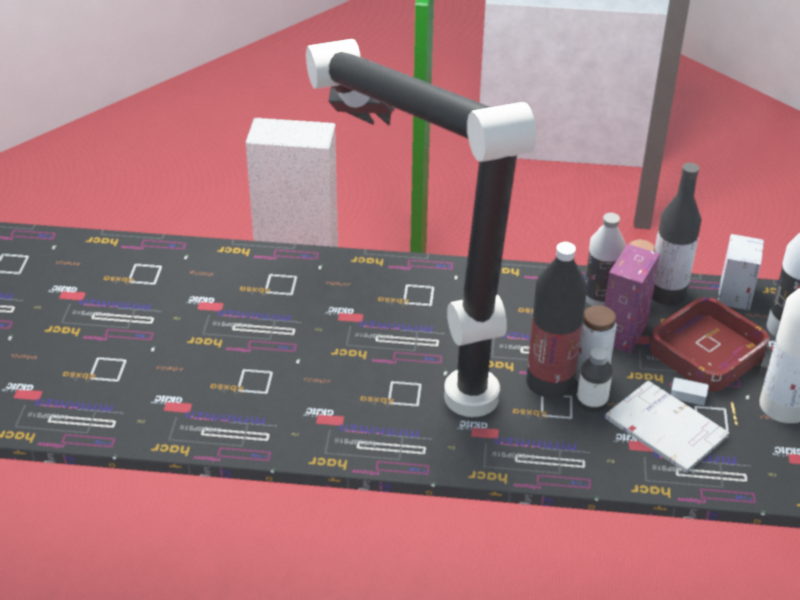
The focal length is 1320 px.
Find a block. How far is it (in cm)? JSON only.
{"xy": [689, 391], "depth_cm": 235.3}
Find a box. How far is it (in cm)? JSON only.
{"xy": [740, 272], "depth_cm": 250.3}
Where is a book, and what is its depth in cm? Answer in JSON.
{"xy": [667, 426], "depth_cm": 230.5}
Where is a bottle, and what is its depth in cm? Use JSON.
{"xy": [594, 381], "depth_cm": 229.3}
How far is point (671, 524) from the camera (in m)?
3.363
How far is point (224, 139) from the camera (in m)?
4.649
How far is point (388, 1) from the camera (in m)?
5.418
